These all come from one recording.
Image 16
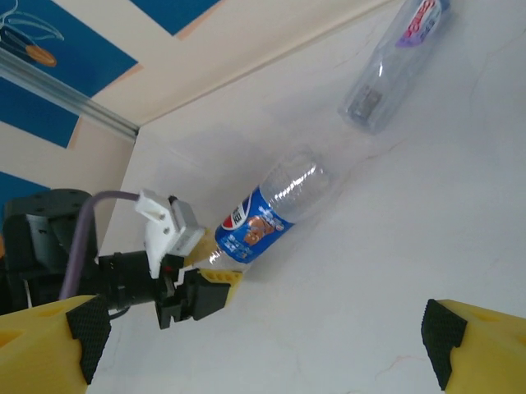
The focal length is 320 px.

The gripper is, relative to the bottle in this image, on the left.
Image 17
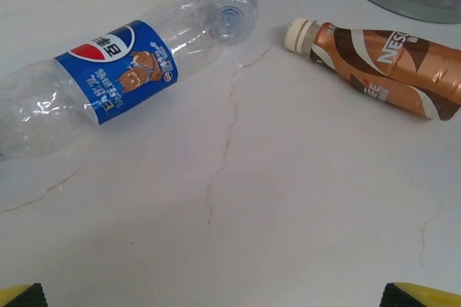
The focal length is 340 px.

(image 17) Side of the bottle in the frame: left.
